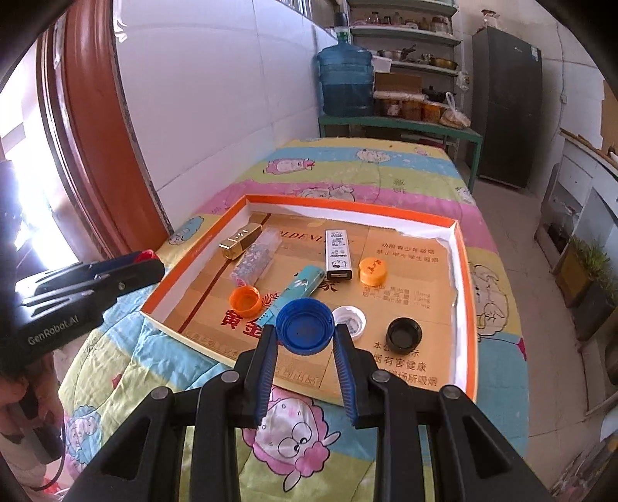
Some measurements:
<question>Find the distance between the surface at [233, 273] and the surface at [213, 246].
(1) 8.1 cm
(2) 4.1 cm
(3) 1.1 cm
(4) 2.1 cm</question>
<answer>1</answer>
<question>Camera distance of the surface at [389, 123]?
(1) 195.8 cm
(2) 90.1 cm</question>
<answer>2</answer>
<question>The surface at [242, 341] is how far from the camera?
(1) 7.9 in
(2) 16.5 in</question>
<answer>1</answer>
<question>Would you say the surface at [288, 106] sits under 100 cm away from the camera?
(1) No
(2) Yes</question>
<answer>2</answer>
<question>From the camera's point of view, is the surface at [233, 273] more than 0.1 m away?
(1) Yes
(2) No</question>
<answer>1</answer>
